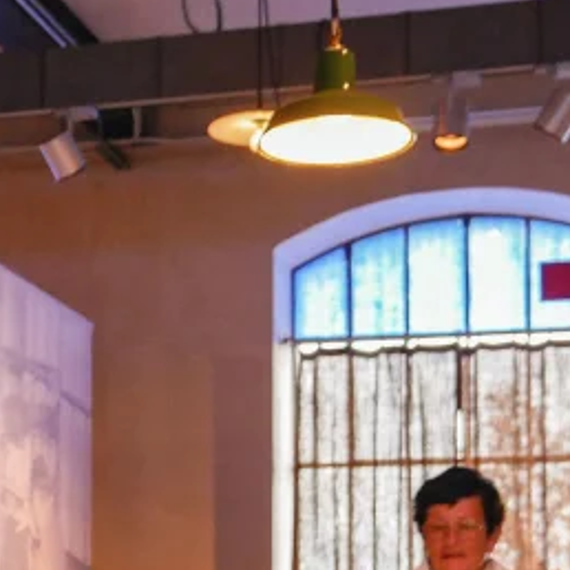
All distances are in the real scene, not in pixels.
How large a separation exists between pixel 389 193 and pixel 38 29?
2.83 m

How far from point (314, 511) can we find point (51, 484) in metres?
1.95

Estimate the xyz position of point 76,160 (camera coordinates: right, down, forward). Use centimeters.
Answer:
(-128, -77, 1037)

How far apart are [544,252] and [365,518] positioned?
7.21 feet

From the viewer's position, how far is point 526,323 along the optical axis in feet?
38.7

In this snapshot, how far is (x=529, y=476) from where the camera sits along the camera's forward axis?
38.0ft

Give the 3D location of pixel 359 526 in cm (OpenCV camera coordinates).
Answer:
(52, 168, 1170)

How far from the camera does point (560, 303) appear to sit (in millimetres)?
11731

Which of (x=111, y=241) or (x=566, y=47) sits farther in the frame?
(x=111, y=241)

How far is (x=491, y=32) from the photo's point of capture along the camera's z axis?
937 cm

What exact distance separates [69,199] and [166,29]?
6.69 feet

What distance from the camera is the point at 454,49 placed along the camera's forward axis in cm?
942

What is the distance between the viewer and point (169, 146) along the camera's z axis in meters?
12.0

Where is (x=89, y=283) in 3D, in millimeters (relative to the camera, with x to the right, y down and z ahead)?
(-1405, -11, 12091)

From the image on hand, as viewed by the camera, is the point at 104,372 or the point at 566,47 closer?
the point at 566,47

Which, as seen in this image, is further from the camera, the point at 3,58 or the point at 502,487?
the point at 502,487

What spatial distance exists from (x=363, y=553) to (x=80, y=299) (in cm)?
271

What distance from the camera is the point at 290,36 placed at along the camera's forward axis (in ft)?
31.6

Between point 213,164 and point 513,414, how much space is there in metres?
2.72

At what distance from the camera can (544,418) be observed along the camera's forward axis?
38.2ft

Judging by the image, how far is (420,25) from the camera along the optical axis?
9550 millimetres
